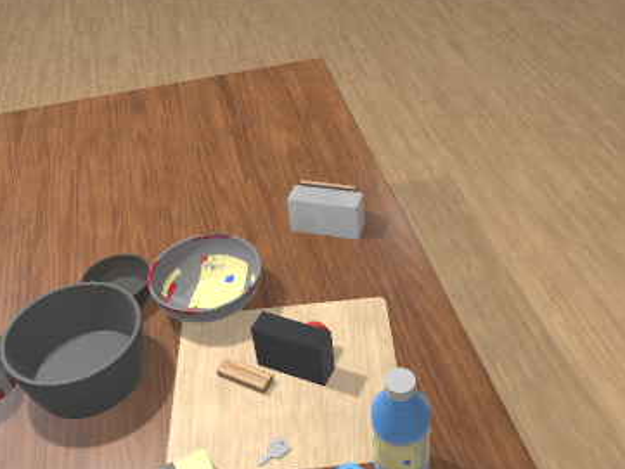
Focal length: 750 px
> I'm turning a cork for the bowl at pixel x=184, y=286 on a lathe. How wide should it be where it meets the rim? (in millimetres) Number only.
144
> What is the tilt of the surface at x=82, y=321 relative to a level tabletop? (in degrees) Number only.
78
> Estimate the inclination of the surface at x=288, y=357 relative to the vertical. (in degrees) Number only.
0
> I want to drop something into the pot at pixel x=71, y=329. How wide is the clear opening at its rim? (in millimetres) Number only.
154
